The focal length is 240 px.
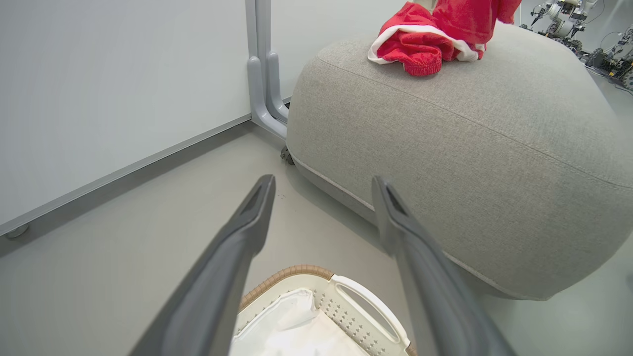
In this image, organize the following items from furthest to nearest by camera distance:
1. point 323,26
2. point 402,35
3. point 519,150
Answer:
point 323,26 > point 402,35 > point 519,150

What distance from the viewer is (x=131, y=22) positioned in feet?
1.285

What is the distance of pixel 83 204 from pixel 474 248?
76.2cm

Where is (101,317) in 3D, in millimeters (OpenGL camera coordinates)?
(-343, -237, -363)

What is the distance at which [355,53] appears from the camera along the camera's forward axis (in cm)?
41.2

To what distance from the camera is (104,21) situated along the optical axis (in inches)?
14.29

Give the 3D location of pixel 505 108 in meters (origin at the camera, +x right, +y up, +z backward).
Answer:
(0.255, 0.083, -0.318)

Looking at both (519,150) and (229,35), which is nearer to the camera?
(519,150)

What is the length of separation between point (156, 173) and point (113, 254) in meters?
0.216

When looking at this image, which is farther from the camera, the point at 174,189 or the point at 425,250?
the point at 174,189

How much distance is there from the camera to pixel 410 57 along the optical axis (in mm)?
346

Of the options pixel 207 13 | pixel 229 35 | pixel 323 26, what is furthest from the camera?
pixel 323 26

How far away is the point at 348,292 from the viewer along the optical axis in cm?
37.7

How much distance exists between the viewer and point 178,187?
571 millimetres

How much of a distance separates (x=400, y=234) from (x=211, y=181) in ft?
1.954

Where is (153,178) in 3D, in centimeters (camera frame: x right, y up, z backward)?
(-39.7, -2.2, -58.0)

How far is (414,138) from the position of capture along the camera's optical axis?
13.66 inches

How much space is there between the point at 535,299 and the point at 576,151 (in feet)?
0.789

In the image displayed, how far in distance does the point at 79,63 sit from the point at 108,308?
399 millimetres

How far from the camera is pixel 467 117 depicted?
1.049 ft

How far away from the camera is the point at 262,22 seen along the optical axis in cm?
59.9

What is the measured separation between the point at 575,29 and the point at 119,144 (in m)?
3.773
